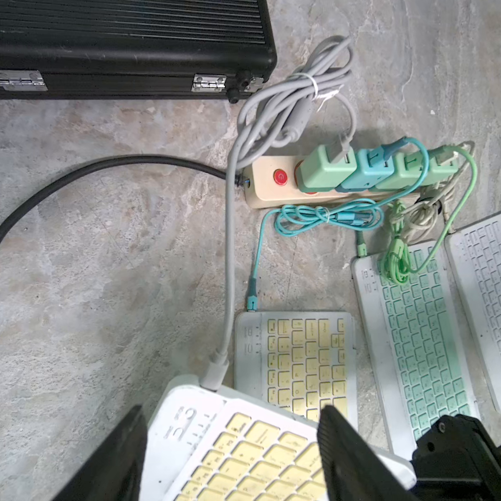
To reach the power strip near (272, 190), which vertical direction in the picture must the wireless keyboard near (409, 314) travel?
up

The gripper stays where it is. In which sideways direction in the picture should the wireless keyboard near (409, 314) be moved to line up with it?
left

When the power strip near (272, 190) is moved to the wireless keyboard near (409, 314), does it go right or left in the photo?
right

